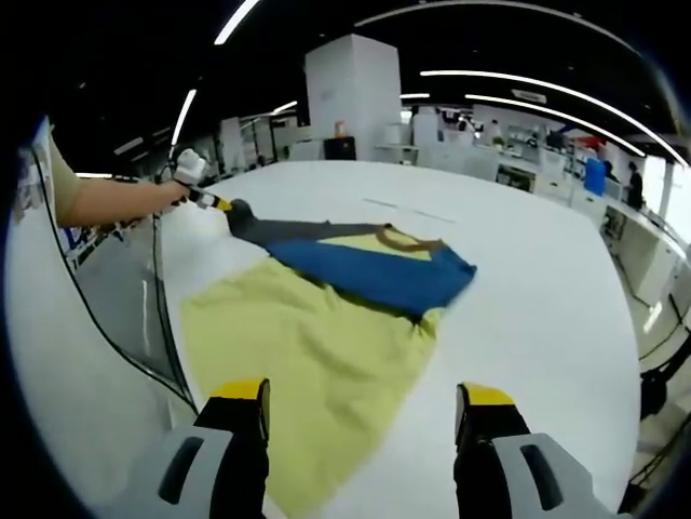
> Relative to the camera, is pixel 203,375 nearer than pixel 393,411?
No.
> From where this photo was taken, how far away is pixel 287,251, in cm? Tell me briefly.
Approximately 38.1 cm.
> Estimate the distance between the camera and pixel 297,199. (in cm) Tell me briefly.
Depth: 70.2 cm.
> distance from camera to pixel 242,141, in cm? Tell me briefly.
441.2 cm or so.
